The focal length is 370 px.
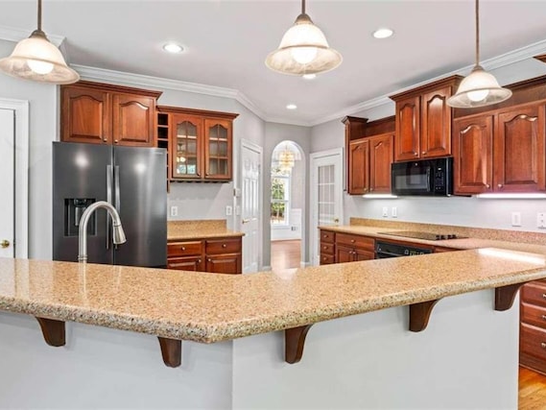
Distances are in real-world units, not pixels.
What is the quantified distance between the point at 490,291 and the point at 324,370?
920mm

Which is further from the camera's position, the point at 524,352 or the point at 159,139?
the point at 159,139

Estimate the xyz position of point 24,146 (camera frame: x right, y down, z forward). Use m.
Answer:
(-2.04, -0.48, 2.98)

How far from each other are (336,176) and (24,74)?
4.59 meters

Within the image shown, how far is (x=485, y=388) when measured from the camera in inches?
63.0

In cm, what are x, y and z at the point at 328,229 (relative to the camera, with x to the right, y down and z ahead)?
(74, 32, 489)

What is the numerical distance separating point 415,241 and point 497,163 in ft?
3.17

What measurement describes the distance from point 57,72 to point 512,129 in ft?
10.9

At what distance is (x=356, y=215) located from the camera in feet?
17.7

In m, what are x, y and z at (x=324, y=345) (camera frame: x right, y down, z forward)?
(0.17, 0.45, 1.18)

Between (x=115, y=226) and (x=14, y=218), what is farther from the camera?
(x=14, y=218)

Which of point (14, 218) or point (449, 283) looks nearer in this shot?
point (449, 283)

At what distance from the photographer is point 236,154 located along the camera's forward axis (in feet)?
16.3

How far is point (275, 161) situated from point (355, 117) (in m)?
5.12

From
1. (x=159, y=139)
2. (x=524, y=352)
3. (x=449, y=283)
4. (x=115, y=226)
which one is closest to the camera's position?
(x=449, y=283)

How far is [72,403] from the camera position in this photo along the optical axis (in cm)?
120

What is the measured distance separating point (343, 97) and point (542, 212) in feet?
8.72

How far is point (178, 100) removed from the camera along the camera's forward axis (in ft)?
14.4

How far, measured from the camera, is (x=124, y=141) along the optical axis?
12.0ft

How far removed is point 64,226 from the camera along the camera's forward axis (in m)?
3.03

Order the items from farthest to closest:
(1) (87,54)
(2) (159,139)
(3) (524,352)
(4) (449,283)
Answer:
(2) (159,139) > (1) (87,54) > (3) (524,352) > (4) (449,283)

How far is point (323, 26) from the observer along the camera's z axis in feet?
9.46

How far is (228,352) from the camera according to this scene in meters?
1.03
